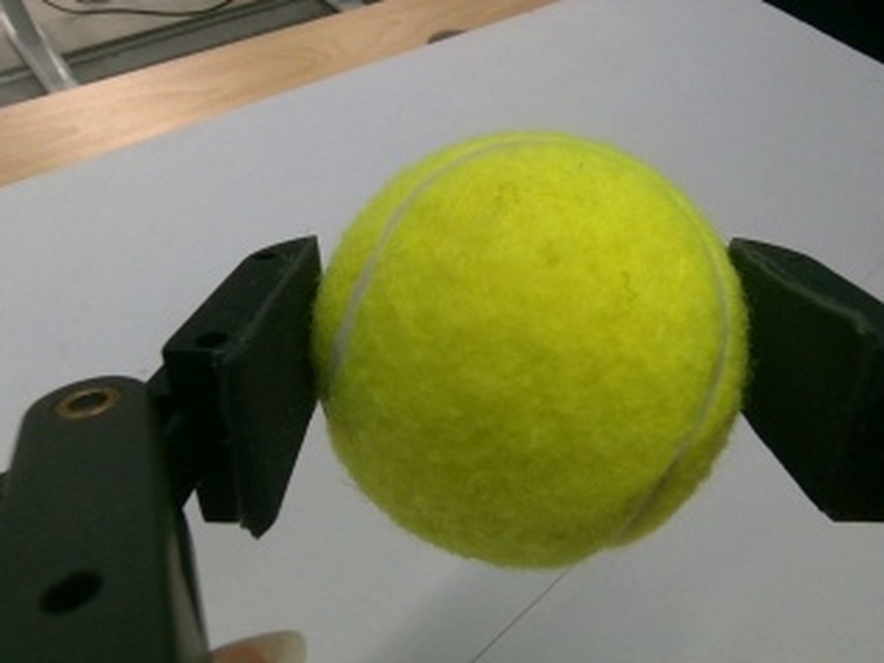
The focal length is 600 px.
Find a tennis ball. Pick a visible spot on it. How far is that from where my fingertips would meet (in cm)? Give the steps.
Where the fingertips would meet: at (510, 305), depth ≈ 10.8 cm
Tennis ball: at (529, 338), depth ≈ 7.0 cm
Forward = object depth − fingertip depth = 7.0 − 10.8 = -3.8 cm
Right of the fingertips ≈ 0.1 cm
Down from the fingertips ≈ 0.5 cm
Straight-line distance = √(forward² + right² + down²) = √((-3.8)² + 0.1² + 0.5²) = 3.8 cm
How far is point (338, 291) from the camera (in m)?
0.083
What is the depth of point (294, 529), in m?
0.209
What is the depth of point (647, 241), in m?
0.076
